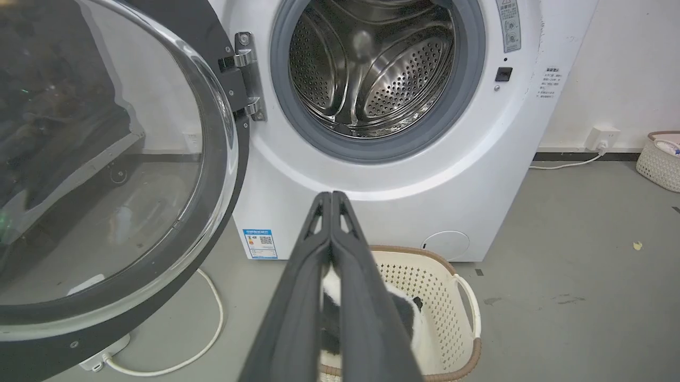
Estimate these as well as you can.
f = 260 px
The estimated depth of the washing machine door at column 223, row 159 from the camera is 30.1 cm.
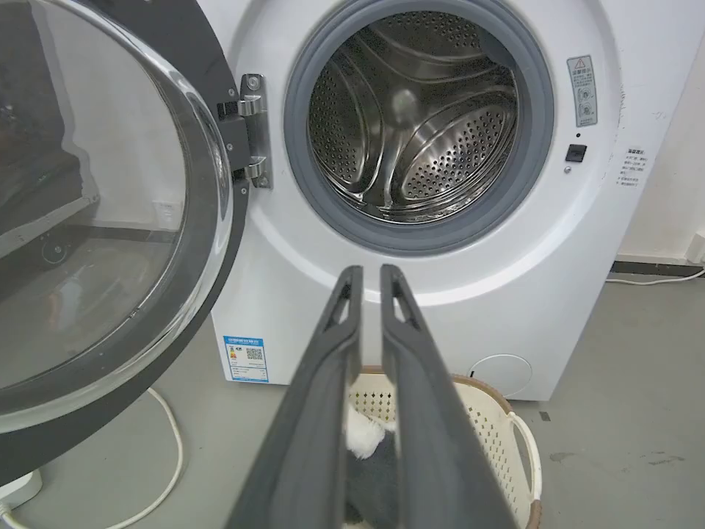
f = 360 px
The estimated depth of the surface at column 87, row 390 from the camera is 27.0 cm.
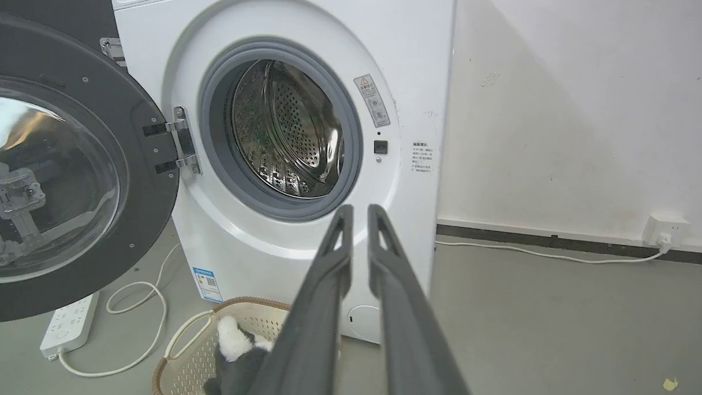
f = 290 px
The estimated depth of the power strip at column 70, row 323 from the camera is 72.4 cm.
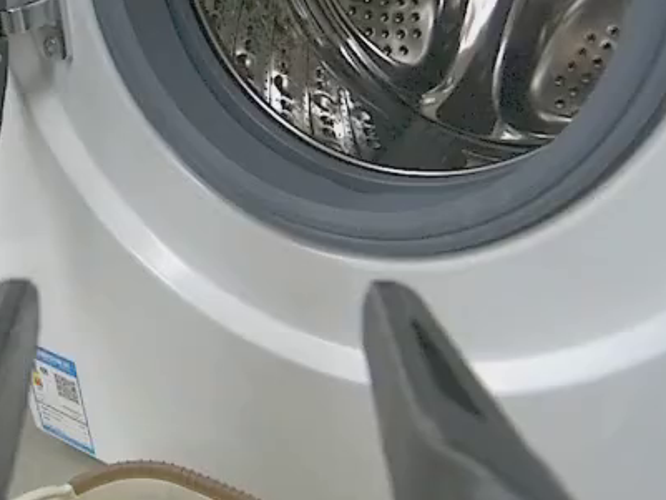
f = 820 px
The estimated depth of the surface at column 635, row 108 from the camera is 37.7 cm.
